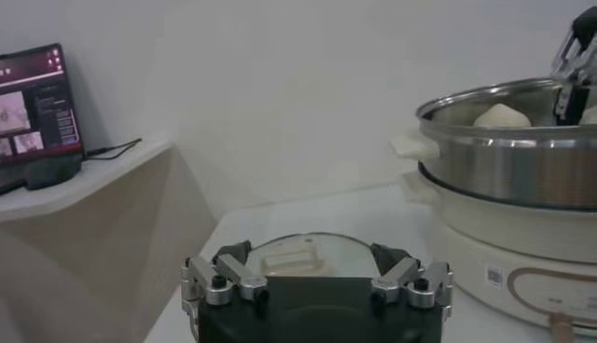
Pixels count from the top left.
Q1. Which is nearest the camera out of point [287, 63] and point [506, 259]?
A1. point [506, 259]

Q2. If I'm looking through this camera, how far away is point [475, 252]?
A2. approx. 342 millimetres

Q3. Tell me the distance between point [506, 259] and point [178, 21].
A3. approx. 698 millimetres

